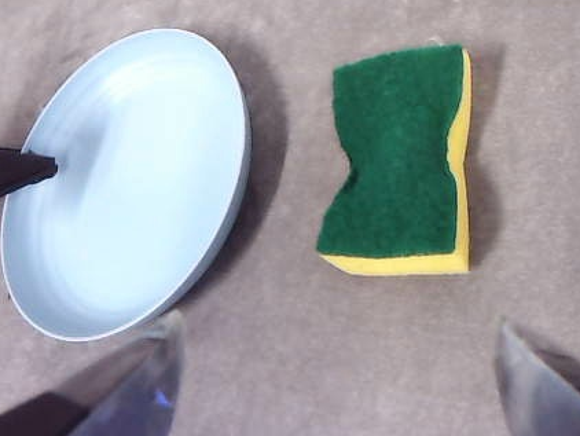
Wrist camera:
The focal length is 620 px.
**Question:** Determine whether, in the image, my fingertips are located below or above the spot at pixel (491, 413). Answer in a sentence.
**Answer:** In the image, the fingertips are above the spot at pixel (491, 413).

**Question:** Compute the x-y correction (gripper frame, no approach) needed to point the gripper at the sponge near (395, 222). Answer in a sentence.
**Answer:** The alignment correction needed for the sponge near (395, 222) in the gripper frame is 2.4 centimeters to the right and 2.7 centimeters down.

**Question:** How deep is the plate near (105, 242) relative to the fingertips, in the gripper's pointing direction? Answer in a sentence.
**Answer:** The fingertips would draw level with the plate near (105, 242) after a forward move of 24.9 centimeters.

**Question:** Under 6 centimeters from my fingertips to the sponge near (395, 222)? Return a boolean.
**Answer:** false

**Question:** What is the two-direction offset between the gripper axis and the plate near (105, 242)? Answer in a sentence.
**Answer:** Aligning the claw with the plate near (105, 242) in the end effector's frame takes 15.0 centimeters to the left and 8.8 centimeters down.

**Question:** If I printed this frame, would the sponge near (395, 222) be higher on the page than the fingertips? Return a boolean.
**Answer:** True.

